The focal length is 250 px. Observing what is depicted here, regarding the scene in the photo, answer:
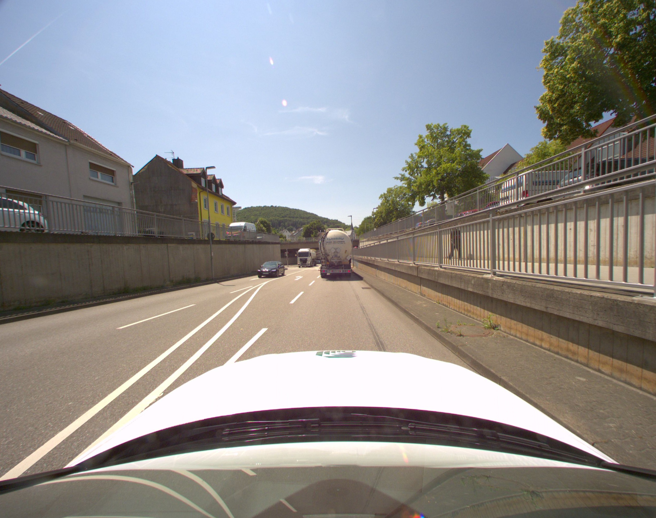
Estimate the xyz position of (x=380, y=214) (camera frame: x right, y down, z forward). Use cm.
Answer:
(736, -646, 3748)

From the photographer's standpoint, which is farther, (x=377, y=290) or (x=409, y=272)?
(x=377, y=290)

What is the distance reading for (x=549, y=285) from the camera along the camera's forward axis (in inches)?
134

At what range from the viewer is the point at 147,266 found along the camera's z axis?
1251 cm

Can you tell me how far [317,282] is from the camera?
1629 cm

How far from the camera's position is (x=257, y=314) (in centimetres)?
692

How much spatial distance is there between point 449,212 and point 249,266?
2096cm

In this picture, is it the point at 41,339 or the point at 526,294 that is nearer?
the point at 526,294

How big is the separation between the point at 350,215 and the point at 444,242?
3224 centimetres

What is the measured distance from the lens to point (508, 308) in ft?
13.9

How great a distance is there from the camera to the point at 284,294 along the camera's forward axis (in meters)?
10.9

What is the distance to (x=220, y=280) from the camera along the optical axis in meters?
18.0

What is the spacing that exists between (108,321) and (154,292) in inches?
226

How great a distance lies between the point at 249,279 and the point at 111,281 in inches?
415

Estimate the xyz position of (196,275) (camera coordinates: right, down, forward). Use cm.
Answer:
(-934, 119, 1681)

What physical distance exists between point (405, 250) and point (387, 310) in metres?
4.23

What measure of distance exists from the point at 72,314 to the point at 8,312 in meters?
1.61

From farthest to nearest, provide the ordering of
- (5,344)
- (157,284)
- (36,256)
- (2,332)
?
1. (157,284)
2. (36,256)
3. (2,332)
4. (5,344)

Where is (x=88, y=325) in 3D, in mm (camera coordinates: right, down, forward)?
(-6025, 1644, 6048)

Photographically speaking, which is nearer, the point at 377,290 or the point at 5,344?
the point at 5,344

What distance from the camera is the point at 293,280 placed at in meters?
18.0

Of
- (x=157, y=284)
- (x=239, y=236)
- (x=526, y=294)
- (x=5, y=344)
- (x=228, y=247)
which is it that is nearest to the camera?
(x=526, y=294)

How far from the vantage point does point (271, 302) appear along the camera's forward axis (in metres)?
8.80
